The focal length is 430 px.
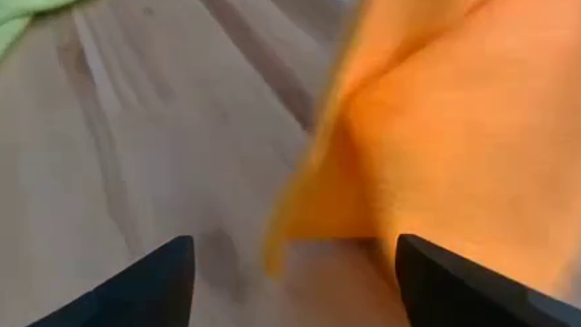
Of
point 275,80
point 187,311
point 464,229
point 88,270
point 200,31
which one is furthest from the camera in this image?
point 200,31

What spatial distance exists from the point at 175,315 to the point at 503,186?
0.112m

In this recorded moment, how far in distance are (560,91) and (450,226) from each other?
0.060 m

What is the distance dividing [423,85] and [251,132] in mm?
96

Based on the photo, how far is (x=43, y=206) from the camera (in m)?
0.182

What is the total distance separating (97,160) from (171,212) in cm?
5.2

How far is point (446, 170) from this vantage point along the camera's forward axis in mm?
141

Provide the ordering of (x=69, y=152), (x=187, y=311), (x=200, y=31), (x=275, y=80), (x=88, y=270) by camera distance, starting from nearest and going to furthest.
(x=187, y=311)
(x=88, y=270)
(x=69, y=152)
(x=275, y=80)
(x=200, y=31)

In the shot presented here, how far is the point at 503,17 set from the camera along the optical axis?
0.151 metres

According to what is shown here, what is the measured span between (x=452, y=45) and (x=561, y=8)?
4.1 cm

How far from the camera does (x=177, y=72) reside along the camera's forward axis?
25.1 cm

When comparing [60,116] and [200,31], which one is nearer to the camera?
[60,116]

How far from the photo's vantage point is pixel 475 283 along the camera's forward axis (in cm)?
7.8

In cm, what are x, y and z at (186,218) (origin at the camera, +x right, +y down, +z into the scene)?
(-4.4, 2.3, 17.9)

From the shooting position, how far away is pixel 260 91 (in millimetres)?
238

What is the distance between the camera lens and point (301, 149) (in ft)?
0.682

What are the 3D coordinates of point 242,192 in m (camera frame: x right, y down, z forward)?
(-0.022, 0.013, 0.190)

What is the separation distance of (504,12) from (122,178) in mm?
165

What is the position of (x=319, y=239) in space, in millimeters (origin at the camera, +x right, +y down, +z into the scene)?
(11, 31, 172)

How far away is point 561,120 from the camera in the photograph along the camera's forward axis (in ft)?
0.489

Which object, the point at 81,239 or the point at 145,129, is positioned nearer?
the point at 81,239

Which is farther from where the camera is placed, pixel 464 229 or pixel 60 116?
pixel 60 116

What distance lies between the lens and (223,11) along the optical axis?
0.300 m
